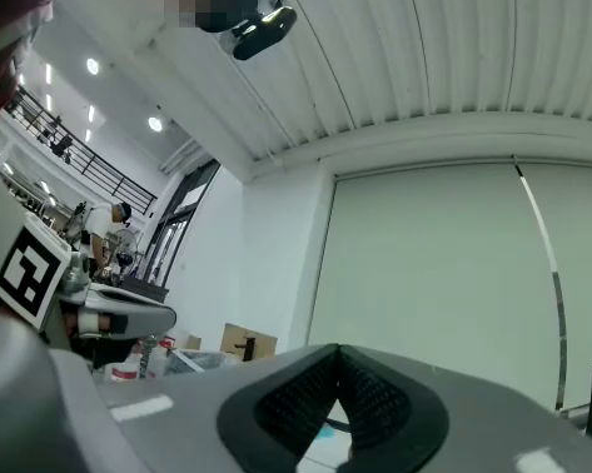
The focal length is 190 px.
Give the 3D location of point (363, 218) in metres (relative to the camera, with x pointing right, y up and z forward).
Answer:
(0.554, 0.158, 1.496)

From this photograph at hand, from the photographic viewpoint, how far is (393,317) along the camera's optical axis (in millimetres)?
1017

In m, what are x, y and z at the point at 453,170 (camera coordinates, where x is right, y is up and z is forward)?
(1.293, 0.598, 1.214)

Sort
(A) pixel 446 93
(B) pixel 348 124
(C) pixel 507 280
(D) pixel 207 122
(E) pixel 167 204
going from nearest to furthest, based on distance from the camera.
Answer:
(C) pixel 507 280, (A) pixel 446 93, (B) pixel 348 124, (D) pixel 207 122, (E) pixel 167 204

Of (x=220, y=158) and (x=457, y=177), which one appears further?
(x=220, y=158)

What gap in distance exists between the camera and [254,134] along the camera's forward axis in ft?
6.809

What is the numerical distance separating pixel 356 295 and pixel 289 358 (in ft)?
4.154

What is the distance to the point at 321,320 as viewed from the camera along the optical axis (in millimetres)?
1288

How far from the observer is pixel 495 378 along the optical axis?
0.497 m

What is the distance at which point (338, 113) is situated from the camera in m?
1.598

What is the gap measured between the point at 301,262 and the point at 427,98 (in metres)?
1.723

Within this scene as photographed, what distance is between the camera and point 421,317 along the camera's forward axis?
91.9 centimetres

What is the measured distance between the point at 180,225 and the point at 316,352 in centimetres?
458.5

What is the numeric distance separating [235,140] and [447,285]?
2.563 meters

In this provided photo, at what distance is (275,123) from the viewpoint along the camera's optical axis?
184.0cm

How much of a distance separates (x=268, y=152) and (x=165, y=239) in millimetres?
3550

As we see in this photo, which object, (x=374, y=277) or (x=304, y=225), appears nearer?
(x=374, y=277)

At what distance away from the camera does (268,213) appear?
6.282 ft

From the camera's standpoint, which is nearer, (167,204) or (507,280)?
(507,280)

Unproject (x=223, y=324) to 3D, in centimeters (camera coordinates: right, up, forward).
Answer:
(-65.7, -74.8, 155.7)

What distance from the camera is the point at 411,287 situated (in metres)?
1.038

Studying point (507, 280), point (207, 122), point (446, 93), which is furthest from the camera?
point (207, 122)

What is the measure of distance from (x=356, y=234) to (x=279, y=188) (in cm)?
99.7
